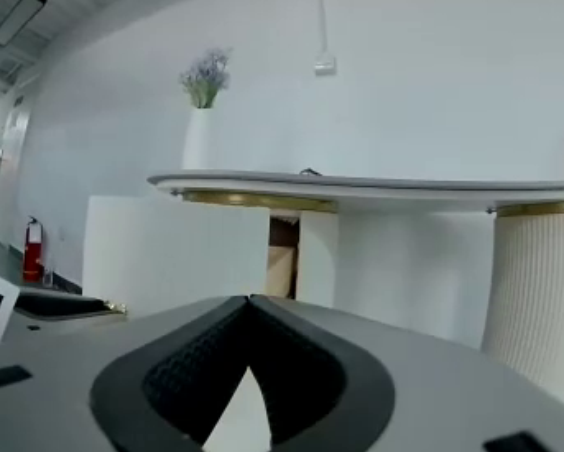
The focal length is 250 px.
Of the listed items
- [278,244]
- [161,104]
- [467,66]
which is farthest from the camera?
[161,104]

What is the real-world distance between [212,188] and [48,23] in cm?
339.6

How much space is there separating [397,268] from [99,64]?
7.692 feet

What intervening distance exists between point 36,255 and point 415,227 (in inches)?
94.45

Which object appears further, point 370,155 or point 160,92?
point 160,92

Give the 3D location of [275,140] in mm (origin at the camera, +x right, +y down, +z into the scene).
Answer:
(-23, -353, 984)

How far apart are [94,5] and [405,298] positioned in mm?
3296

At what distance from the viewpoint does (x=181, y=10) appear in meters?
1.138

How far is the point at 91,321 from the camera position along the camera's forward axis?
0.156 metres

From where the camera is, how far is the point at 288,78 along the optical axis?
3.162 ft

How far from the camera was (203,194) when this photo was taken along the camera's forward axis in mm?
465

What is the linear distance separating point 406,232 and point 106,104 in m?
1.895

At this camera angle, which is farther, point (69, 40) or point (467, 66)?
point (69, 40)

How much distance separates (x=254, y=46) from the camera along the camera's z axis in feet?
3.296

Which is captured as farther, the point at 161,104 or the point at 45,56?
the point at 45,56

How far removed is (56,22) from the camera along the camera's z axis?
144.9 centimetres

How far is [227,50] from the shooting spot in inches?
41.08

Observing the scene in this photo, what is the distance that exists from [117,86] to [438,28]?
1.891 meters

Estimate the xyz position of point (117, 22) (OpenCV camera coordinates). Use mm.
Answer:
(-1346, -1645, 1327)

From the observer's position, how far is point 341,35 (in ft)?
2.934

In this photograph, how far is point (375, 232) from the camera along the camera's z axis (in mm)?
865

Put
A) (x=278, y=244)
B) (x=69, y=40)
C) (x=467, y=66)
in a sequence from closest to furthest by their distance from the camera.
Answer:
1. (x=278, y=244)
2. (x=467, y=66)
3. (x=69, y=40)

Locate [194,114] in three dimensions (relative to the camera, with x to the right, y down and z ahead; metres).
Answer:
(-0.204, -0.260, 0.516)
